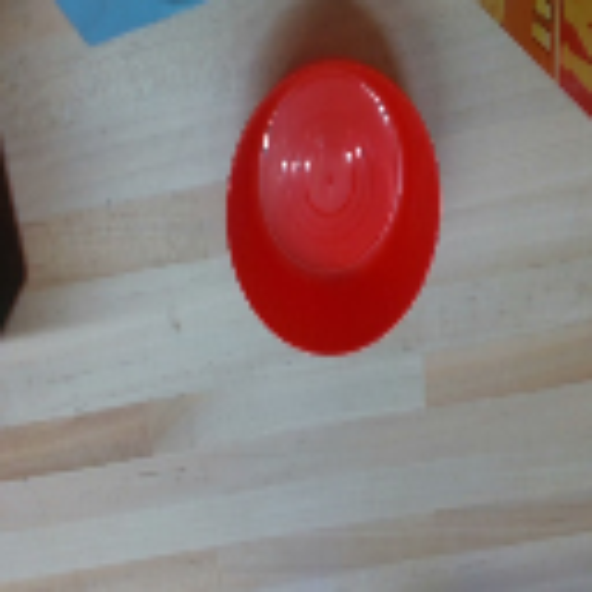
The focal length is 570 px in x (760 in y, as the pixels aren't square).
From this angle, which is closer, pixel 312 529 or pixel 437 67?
pixel 437 67

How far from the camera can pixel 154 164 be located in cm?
34.6

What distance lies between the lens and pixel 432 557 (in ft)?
1.512

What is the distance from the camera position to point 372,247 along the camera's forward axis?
1.185 ft

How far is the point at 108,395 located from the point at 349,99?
226 mm

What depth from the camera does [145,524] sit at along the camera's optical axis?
1.466ft

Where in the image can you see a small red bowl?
(335, 205)

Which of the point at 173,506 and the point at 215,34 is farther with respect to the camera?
the point at 173,506

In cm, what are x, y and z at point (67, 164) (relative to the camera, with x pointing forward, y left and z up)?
(34.6, 13.8, 5.9)

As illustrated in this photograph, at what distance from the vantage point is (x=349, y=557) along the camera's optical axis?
461mm

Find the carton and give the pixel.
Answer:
(561, 43)

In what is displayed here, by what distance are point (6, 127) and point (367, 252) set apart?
222 mm

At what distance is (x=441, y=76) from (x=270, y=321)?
0.144m

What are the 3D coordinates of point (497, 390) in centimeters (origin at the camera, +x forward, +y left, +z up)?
(40.5, -14.1, -5.1)

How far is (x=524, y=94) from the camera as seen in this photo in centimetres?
33.3

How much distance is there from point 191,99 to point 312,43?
73 mm

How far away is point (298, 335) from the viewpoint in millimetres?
338

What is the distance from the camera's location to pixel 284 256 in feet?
1.187
